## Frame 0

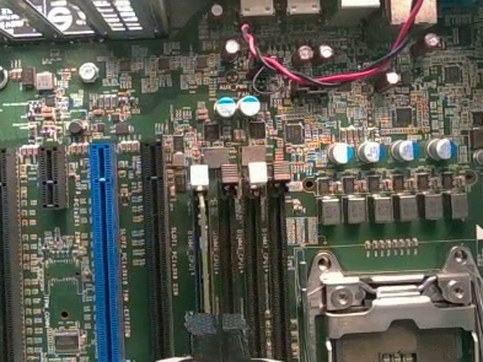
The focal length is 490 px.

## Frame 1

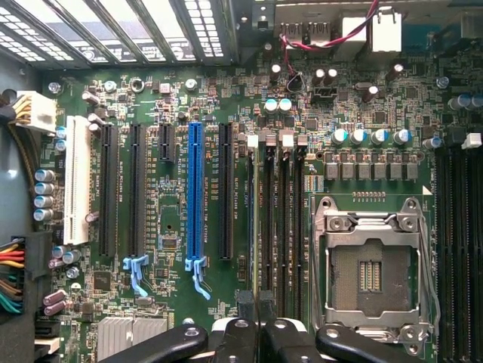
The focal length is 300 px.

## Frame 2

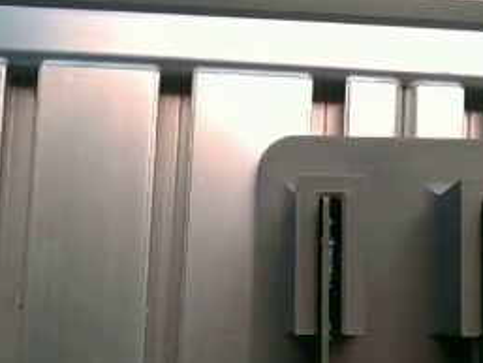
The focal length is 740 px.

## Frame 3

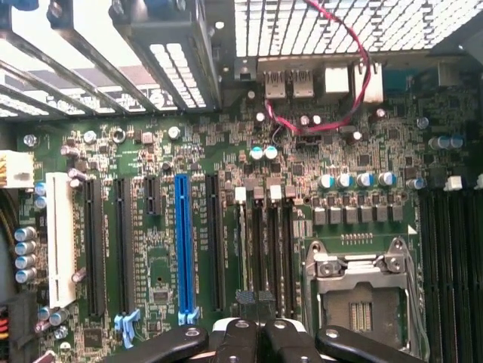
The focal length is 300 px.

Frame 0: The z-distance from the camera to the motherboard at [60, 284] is 19.8 cm.
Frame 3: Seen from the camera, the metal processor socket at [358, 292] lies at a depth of 19.9 cm.
